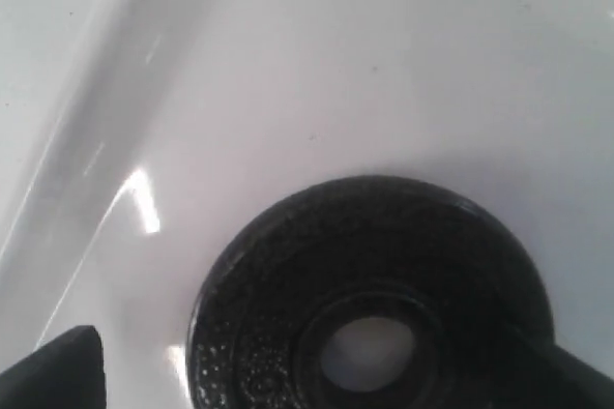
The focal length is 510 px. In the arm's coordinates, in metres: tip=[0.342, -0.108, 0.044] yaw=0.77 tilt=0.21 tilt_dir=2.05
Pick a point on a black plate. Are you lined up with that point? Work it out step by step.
Black plate: pixel (275, 343)
Where the gripper would land: (298, 348)
Gap right in the image ~ -0.006 m
Gap up in the image ~ 0.001 m
Image right, in the arm's axes = (cos(yaw), sin(yaw)) = (cos(0.77), sin(0.77)) = (0.718, 0.696)
Image up, in the arm's axes = (-sin(yaw), cos(yaw)) = (-0.696, 0.718)
Move = gap right * image right + gap up * image up = -0.006 * (0.718, 0.696) + 0.001 * (-0.696, 0.718) = (-0.005, -0.003) m
New position = tip + move = (0.342, -0.108) + (-0.005, -0.003) = (0.337, -0.111) m
Length of the move = sqrt((-0.005)**2 + (-0.003)**2) = 0.006 m
Lined up (within 0.02 m)? 0.006 < 0.02, so yes
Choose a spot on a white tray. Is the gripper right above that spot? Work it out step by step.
White tray: pixel (275, 104)
Where the gripper would land: (298, 348)
Gap right in the image ~ -0.004 m
Gap up in the image ~ 0.061 m
Image right, in the arm's axes = (cos(yaw), sin(yaw)) = (cos(0.77), sin(0.77)) = (0.718, 0.696)
Image up, in the arm's axes = (-sin(yaw), cos(yaw)) = (-0.696, 0.718)
Move = gap right * image right + gap up * image up = -0.004 * (0.718, 0.696) + 0.061 * (-0.696, 0.718) = (-0.045, 0.041) m
New position = tip + move = (0.342, -0.108) + (-0.045, 0.041) = (0.297, -0.067) m
Length of the move = sqrt((-0.045)**2 + 0.041**2) = 0.061 m
Lined up (within 0.02 m)? 0.061 >= 0.02, so no
